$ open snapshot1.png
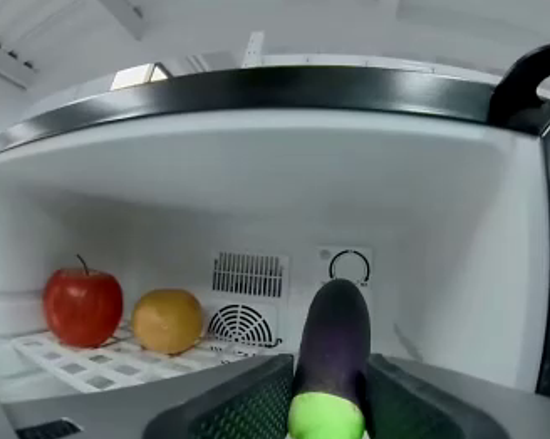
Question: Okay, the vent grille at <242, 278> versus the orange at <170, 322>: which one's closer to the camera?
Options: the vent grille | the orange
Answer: the orange

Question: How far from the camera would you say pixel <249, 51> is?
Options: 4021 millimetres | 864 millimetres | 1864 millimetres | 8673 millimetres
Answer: 864 millimetres

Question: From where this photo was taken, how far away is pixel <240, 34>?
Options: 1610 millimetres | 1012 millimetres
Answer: 1610 millimetres

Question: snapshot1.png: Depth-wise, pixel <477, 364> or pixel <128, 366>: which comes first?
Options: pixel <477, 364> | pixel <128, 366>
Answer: pixel <477, 364>

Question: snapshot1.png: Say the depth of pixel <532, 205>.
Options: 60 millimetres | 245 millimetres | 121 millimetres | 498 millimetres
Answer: 60 millimetres

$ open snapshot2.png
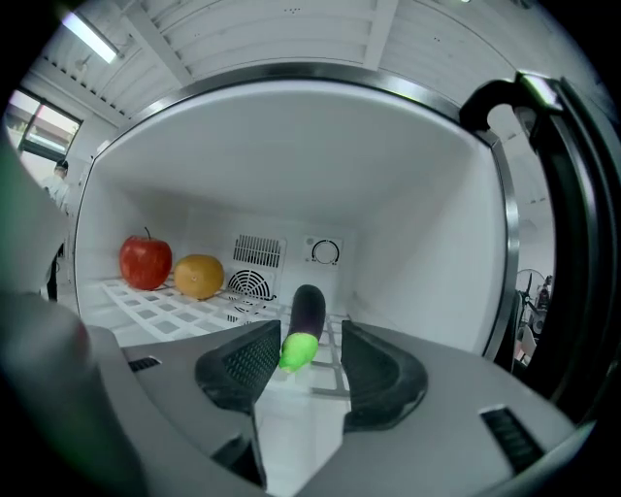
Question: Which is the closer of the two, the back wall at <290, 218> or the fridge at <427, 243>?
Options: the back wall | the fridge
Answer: the fridge

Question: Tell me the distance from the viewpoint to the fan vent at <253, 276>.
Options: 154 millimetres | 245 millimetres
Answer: 245 millimetres

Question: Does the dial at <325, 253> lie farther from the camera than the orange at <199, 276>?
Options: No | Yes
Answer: Yes

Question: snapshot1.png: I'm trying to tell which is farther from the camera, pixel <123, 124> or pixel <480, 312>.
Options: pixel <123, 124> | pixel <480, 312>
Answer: pixel <123, 124>

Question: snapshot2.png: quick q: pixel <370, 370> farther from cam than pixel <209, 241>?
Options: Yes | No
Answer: No

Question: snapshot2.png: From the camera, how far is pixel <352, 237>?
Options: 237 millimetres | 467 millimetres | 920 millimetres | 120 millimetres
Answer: 237 millimetres

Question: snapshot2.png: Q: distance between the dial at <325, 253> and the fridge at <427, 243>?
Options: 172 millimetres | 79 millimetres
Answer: 172 millimetres

